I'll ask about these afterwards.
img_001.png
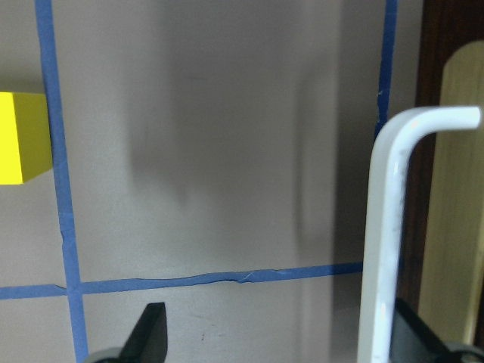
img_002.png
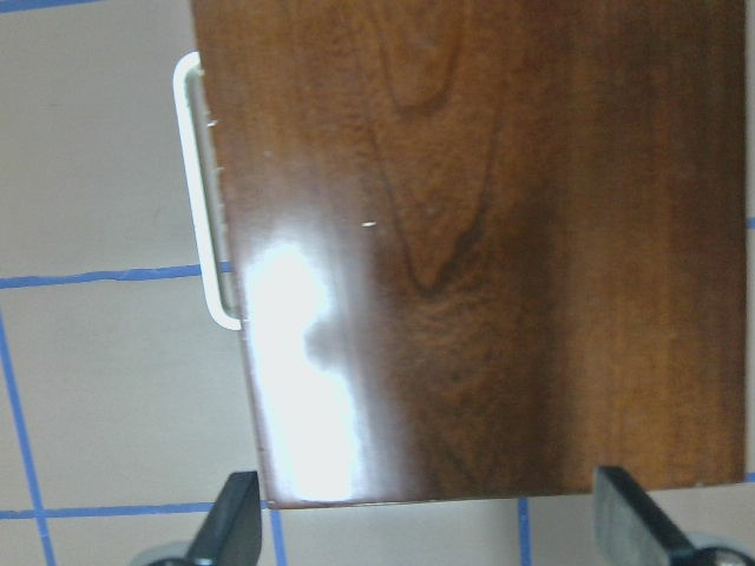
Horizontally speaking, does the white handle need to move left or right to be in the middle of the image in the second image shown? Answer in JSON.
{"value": "right"}
